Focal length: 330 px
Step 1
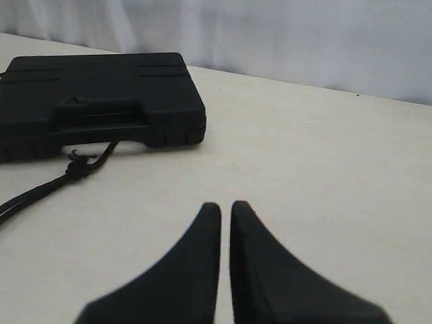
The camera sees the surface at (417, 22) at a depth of 57.9 cm.
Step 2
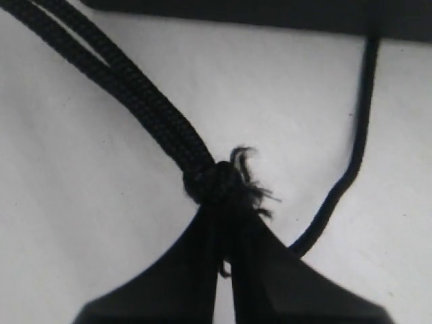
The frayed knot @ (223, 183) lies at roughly 11.3 cm from the camera.
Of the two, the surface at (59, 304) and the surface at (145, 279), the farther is the surface at (59, 304).
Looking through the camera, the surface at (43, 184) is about 21.4 cm away.
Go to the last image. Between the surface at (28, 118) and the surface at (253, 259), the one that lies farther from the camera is the surface at (28, 118).
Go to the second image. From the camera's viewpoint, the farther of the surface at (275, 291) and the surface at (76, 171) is the surface at (76, 171).
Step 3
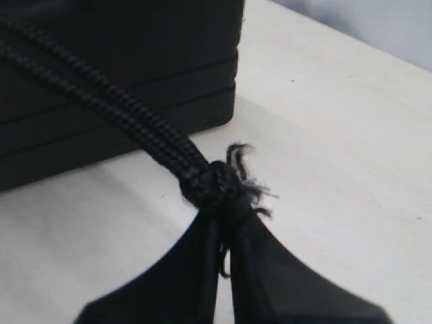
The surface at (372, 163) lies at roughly 32.0 cm from the camera.
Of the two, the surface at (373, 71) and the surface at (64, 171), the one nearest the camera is the surface at (64, 171).
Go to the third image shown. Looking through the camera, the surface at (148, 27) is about 21.0 cm away.
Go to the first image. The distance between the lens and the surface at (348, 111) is 60.7 cm.
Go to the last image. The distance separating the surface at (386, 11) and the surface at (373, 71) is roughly 6.0 cm.
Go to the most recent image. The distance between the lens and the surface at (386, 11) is 34.8 cm.
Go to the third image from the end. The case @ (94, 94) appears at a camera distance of 43.6 cm.
